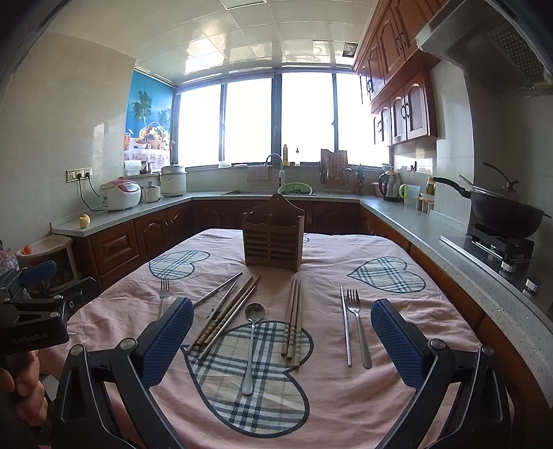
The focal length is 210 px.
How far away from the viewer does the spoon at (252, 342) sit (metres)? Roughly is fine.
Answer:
Around 0.28 metres.
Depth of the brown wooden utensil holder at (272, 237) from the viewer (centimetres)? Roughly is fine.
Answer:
Around 49 centimetres.
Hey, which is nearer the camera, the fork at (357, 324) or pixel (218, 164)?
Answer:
The fork at (357, 324).
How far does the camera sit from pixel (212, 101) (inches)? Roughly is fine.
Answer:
Around 78 inches.
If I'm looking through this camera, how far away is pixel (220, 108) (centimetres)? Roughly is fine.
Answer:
Around 198 centimetres.
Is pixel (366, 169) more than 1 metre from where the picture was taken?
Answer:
Yes.
